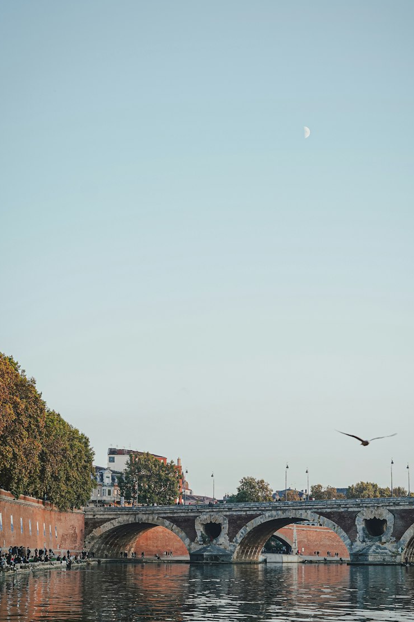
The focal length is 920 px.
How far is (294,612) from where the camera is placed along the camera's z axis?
37.0 meters

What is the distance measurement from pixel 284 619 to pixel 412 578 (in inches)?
1638

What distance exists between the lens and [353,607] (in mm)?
40206

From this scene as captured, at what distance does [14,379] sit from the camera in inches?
3044

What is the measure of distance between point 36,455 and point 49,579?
21730 mm

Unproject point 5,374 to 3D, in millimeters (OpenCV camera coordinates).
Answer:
(-15650, 4910, 71525)

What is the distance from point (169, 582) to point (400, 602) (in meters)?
21.6

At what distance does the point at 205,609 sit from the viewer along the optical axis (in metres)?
38.1

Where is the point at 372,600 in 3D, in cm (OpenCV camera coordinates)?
(824, 1442, 4489)

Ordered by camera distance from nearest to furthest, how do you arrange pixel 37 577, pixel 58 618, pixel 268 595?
1. pixel 58 618
2. pixel 268 595
3. pixel 37 577

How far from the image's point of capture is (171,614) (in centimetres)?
3494

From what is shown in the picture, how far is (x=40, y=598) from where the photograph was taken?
41.0 meters

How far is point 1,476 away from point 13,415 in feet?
19.4

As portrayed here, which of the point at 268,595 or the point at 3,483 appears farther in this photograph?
the point at 3,483

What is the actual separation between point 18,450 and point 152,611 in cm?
3988

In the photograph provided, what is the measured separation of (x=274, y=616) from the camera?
115ft

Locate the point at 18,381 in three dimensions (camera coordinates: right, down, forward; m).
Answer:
(-16.26, 6.10, 79.56)

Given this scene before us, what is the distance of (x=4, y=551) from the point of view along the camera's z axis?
7436 centimetres

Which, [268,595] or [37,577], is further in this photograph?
[37,577]

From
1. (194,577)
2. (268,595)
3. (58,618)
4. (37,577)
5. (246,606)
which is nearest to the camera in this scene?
(58,618)

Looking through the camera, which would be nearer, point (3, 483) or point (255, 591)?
point (255, 591)

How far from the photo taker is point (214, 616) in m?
34.9

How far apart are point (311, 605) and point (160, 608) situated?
7.83 m
